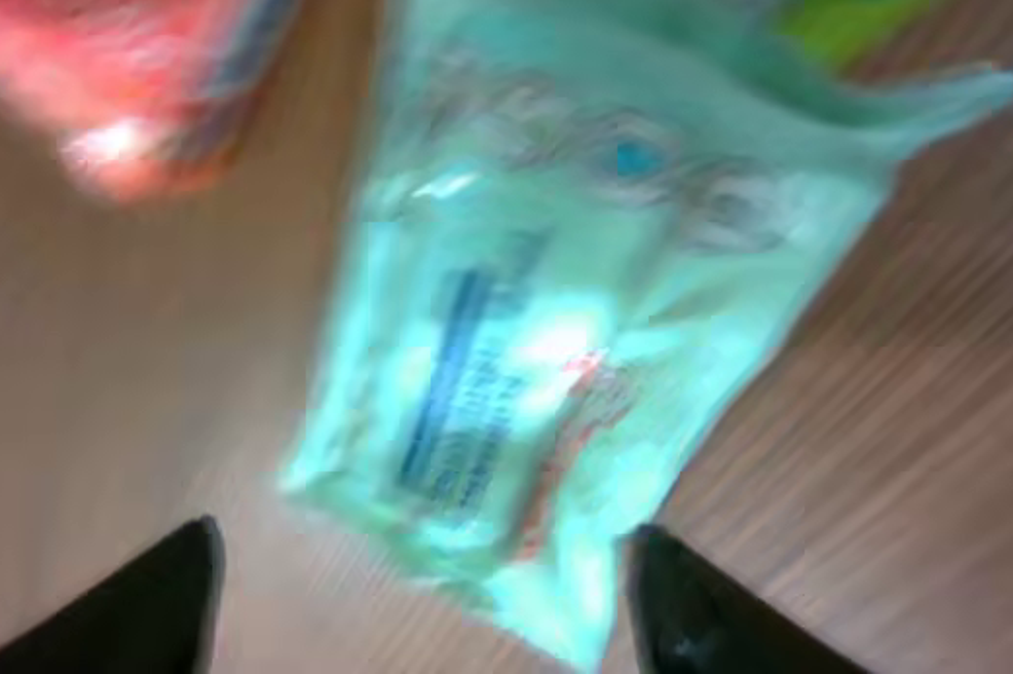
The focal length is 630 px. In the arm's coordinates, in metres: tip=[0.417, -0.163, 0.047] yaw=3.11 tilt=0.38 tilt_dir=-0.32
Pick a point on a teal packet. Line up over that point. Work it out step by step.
Teal packet: at (587, 343)
Going straight down, the gripper lands at: (484, 448)
Error right in the image: about 0.017 m
Error up in the image: about 0.024 m
Image right, in the arm's axes = (cos(yaw), sin(yaw)) = (cos(3.11), sin(3.11)) = (-1.000, 0.032)
Image up, in the arm's axes = (-sin(yaw), cos(yaw)) = (-0.032, -1.000)
Move = error right * image right + error up * image up = 0.017 * (-1.000, 0.032) + 0.024 * (-0.032, -1.000) = (-0.018, -0.023) m
Goal = tip + move = (0.417, -0.163) + (-0.018, -0.023) = (0.399, -0.186) m
Length of the move = sqrt((-0.018)^2 + (-0.023)^2) = 0.029 m
Lined up before the move (within 0.02 m)? 0.029 >= 0.02, so no
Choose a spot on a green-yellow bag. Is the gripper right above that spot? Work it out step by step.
Green-yellow bag: at (860, 2)
Going straight down, the gripper lands at: (484, 448)
Error right in the image: about 0.053 m
Error up in the image: about 0.080 m
Image right, in the arm's axes = (cos(yaw), sin(yaw)) = (cos(3.11), sin(3.11)) = (-1.000, 0.032)
Image up, in the arm's axes = (-sin(yaw), cos(yaw)) = (-0.032, -1.000)
Move = error right * image right + error up * image up = 0.053 * (-1.000, 0.032) + 0.080 * (-0.032, -1.000) = (-0.056, -0.078) m
Goal = tip + move = (0.417, -0.163) + (-0.056, -0.078) = (0.361, -0.241) m
Length of the move = sqrt((-0.056)^2 + (-0.078)^2) = 0.096 m
Lined up (within 0.02 m)? 0.096 >= 0.02, so no
